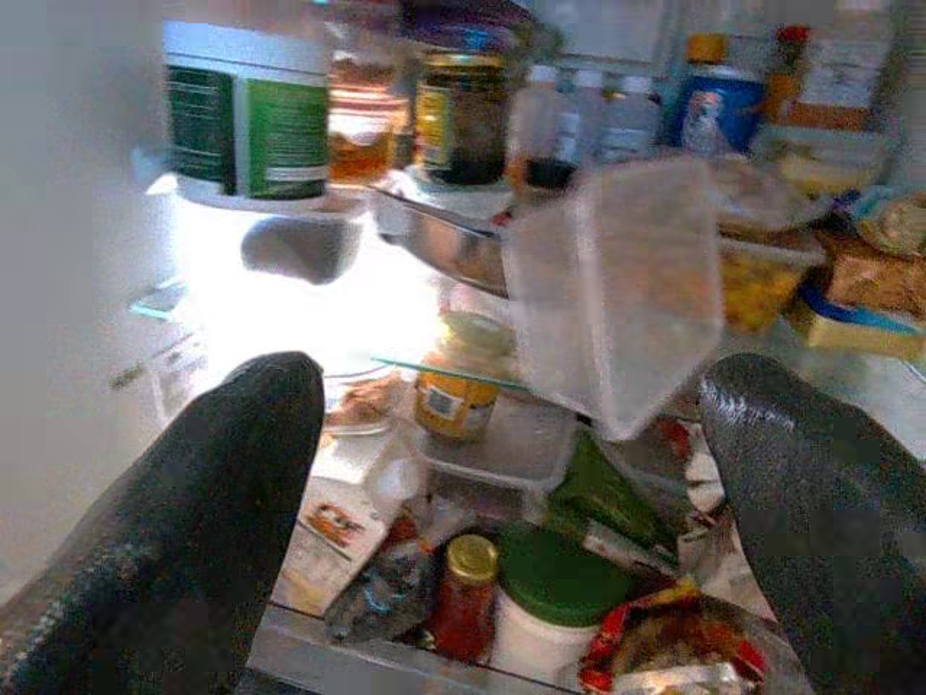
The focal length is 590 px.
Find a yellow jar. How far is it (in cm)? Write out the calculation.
Pixel: (460, 388)
Edges: (440, 435), (482, 318)
Span in pixels = √((482 - 440)² + (435 - 318)²) = 124 px
Actual span ≈ 9.9 cm
Distance = focal length · actual span / span in pixels = 590 · 9.9 / 124 = 47.1 cm
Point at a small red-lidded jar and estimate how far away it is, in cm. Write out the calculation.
Pixel: (466, 594)
Edges: (439, 590), (493, 604)
Span in pixels = √((493 - 439)² + (604 - 590)²) = 56 px
Actual span ≈ 4.1 cm
Distance = focal length · actual span / span in pixels = 590 · 4.1 / 56 = 43.2 cm
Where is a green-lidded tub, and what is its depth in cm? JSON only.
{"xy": [557, 581], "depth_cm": 42.4}
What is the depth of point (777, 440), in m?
0.08
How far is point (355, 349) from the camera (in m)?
0.41
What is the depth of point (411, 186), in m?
0.43
